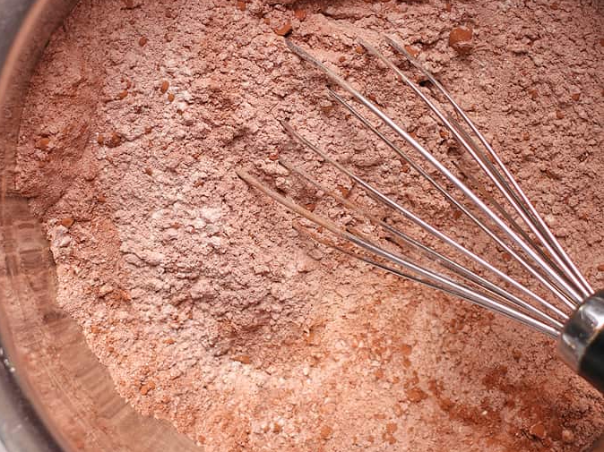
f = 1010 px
distance from camera to the whisk wires: 28 cm
